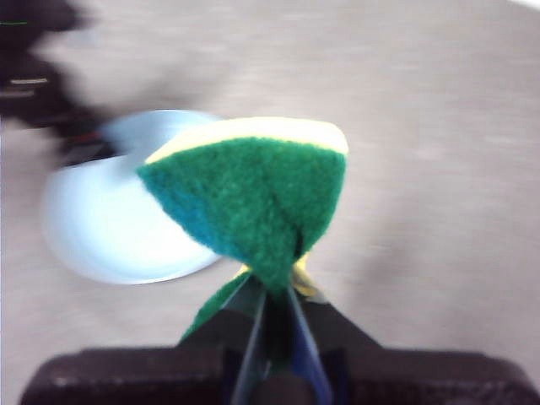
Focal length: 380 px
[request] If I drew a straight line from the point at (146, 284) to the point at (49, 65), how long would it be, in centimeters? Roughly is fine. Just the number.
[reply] 21
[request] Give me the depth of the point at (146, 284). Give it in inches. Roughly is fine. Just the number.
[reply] 14
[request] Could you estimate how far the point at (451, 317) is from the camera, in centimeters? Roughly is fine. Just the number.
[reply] 36
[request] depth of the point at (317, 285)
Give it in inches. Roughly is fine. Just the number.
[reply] 14
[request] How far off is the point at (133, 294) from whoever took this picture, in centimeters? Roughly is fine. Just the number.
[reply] 36
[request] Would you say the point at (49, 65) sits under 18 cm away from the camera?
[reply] no
